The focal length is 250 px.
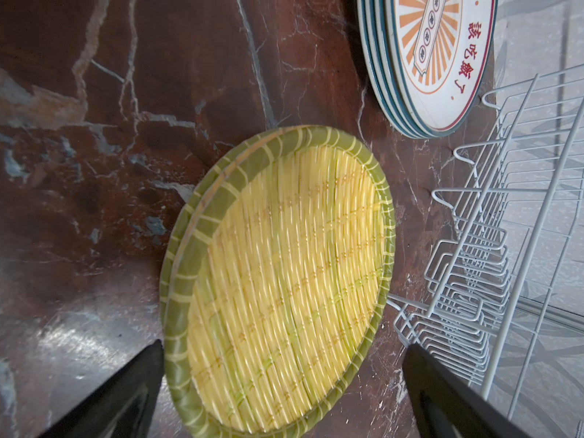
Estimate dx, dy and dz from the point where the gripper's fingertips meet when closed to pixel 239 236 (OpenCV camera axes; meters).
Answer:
(-0.024, -0.042, 0.032)

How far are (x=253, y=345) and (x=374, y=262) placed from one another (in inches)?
4.57

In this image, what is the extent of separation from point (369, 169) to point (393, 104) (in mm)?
59

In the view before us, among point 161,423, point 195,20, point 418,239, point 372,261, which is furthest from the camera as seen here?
point 418,239

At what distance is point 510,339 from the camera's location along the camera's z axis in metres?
0.798

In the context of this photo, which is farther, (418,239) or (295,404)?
(418,239)

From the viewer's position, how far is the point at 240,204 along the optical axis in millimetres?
122

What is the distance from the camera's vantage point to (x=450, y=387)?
0.236 feet

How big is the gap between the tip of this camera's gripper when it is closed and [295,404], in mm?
93

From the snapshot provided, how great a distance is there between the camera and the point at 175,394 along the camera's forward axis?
0.323 feet

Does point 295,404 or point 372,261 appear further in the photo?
point 372,261

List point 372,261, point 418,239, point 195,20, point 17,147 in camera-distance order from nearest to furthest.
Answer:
point 17,147 → point 195,20 → point 372,261 → point 418,239

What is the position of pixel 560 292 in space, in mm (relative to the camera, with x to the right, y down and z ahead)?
(759, 193, 724)

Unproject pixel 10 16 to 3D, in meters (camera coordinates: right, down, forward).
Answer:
(-0.102, -0.069, 0.085)

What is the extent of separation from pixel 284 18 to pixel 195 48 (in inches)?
2.51

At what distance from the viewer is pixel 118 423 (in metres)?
0.073

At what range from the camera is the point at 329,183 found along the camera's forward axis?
16.0cm

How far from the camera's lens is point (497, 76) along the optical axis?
44.6cm

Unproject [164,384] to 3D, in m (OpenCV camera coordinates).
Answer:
(-0.077, 0.093, 0.146)

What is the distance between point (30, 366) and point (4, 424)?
0.025 meters

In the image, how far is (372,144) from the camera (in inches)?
9.24

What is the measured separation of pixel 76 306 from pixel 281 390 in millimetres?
122

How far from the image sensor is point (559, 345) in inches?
29.21

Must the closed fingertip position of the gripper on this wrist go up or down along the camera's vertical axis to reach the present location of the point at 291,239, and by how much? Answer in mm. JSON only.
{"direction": "up", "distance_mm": 38}

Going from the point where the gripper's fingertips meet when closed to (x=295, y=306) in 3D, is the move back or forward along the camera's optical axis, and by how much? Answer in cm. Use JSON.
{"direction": "forward", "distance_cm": 6.9}

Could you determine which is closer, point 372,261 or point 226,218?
point 226,218

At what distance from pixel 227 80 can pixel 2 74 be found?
0.299ft
